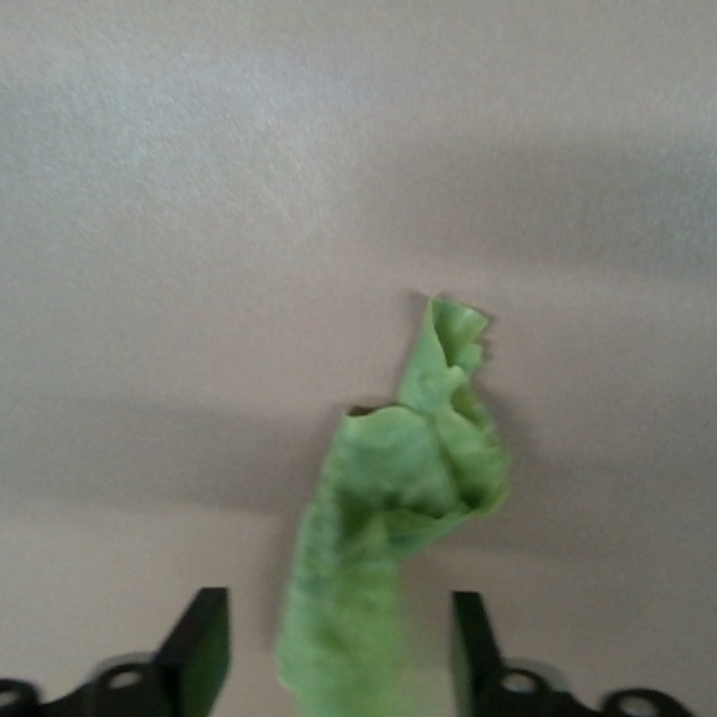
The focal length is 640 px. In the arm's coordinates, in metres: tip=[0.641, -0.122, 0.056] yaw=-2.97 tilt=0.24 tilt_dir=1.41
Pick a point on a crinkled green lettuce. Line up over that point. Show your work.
Crinkled green lettuce: pixel (413, 467)
Spot straight below the gripper: (355, 563)
Offset right in the image: about 0.018 m
Offset up in the image: about 0.032 m
Image right, in the arm's axes = (cos(yaw), sin(yaw)) = (cos(-2.97), sin(-2.97)) = (-0.985, -0.171)
Image up, in the arm's axes = (-sin(yaw), cos(yaw)) = (0.171, -0.985)
Move = offset right * image right + offset up * image up = 0.018 * (-0.985, -0.171) + 0.032 * (0.171, -0.985) = (-0.012, -0.035) m
New position = tip + move = (0.641, -0.122) + (-0.012, -0.035) = (0.629, -0.157) m
Distance to move = sqrt((-0.012)^2 + (-0.035)^2) = 0.037 m
Already lined up (within 0.02 m)? 0.037 >= 0.02, so no
